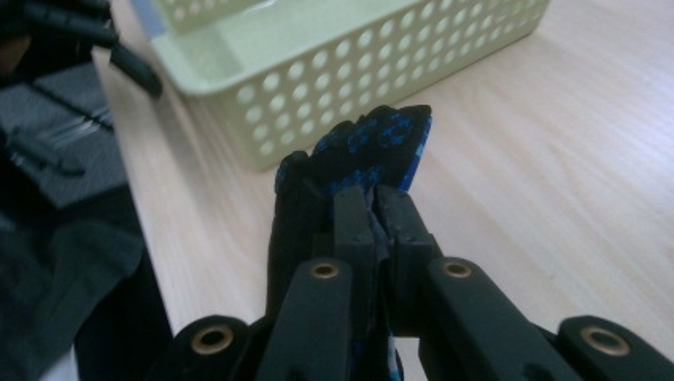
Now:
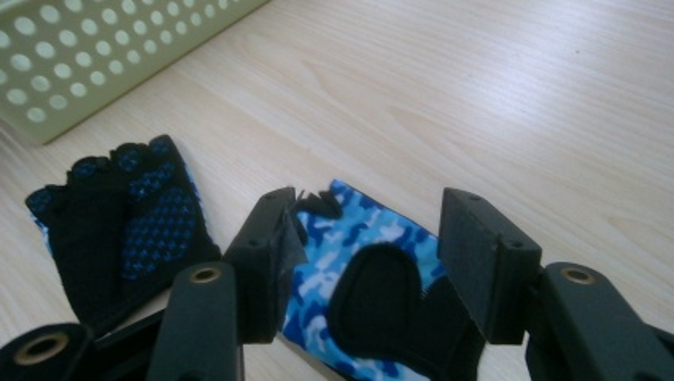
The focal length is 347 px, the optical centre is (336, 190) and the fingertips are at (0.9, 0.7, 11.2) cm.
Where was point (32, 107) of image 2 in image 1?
[267, 141]
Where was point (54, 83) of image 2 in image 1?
[292, 121]
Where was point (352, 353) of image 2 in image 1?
out of view
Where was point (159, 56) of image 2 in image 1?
[385, 98]
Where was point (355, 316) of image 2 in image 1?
out of view
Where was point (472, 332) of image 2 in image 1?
out of view
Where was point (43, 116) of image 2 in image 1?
[271, 150]
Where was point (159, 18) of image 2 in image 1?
[404, 63]
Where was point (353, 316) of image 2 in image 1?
out of view
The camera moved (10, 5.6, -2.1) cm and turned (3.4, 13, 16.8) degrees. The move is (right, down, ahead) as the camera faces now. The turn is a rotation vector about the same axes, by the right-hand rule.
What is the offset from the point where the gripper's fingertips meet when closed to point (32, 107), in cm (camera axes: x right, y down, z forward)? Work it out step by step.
In image 1: (267, 141)
Lens distortion: small
Without the rotation = (267, 141) rotated by (-3.4, -13, -16.8) degrees = (172, 194)
Shift in x = 172 - 32 = 140 px
Pixels from centre = 172 - 336 = -164 px
Depth = (focal length * move right - pixels from centre * move ahead) / shift = (347 * 10 - (-164) * (-2.1)) / 140 = (3470 - 344.4) / 140 = 3125.6 / 140 = 22.3 cm
Right of the camera ≈ -19.7 cm
Down from the camera ≈ -5.4 cm
From the fingertips = (right, down, depth) - fingertips = (-19.7, -5.4, 22.3) - (0.9, 0.7, 11.2) = (-20.6, -6.1, 11.1) cm
Between the fingers? no
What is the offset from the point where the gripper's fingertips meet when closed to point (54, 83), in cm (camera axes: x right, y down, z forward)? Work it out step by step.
In image 1: (292, 121)
Lens distortion: small
Without the rotation = (292, 121) rotated by (-3.4, -13, -16.8) degrees = (194, 167)
Shift in x = 194 - 54 = 140 px
Pixels from centre = 194 - 336 = -142 px
Depth = (focal length * move right - pixels from centre * move ahead) / shift = (347 * 10 - (-142) * (-2.1)) / 140 = (3470 - 298.2) / 140 = 3171.8 / 140 = 22.7 cm
Right of the camera ≈ -18.6 cm
Down from the camera ≈ -7.1 cm
From the fingertips = (right, down, depth) - fingertips = (-18.6, -7.1, 22.7) - (0.9, 0.7, 11.2) = (-19.5, -7.8, 11.5) cm
Between the fingers? no
